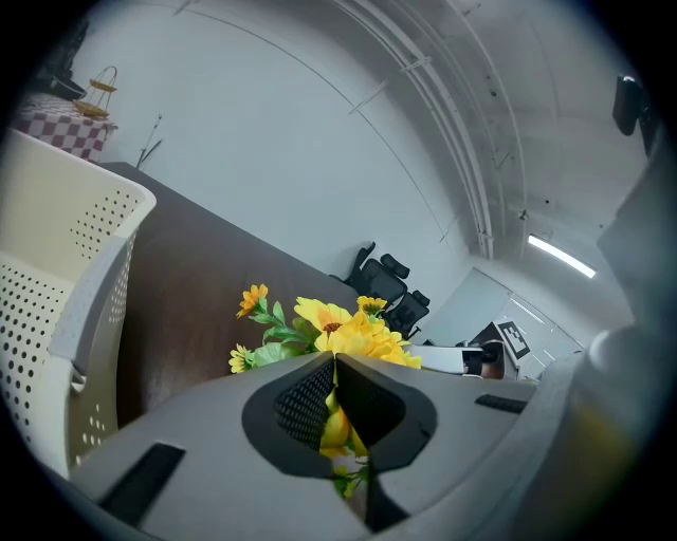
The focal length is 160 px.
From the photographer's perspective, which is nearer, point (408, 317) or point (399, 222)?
point (399, 222)

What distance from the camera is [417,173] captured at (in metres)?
1.702

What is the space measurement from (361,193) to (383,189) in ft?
0.947

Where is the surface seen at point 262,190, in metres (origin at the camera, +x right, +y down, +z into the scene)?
(-0.686, -0.730, 1.294)

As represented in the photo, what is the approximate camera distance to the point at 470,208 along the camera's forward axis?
90.94 inches

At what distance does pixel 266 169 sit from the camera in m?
1.216

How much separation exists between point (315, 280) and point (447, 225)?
263.7 centimetres

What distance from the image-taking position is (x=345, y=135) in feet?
4.192

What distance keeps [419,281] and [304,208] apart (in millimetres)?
2231

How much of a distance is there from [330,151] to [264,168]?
0.630m

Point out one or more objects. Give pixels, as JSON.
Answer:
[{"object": "blooms", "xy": [340, 332]}]

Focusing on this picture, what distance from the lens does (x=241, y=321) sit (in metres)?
0.238

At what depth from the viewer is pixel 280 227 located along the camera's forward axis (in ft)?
4.928

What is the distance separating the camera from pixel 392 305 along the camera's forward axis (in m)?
2.467

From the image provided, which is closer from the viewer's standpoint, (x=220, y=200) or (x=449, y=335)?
(x=220, y=200)

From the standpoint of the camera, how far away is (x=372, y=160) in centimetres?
147.3

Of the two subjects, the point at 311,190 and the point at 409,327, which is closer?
the point at 311,190

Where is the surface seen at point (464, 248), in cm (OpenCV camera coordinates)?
(258.7, -44.0, 274.4)
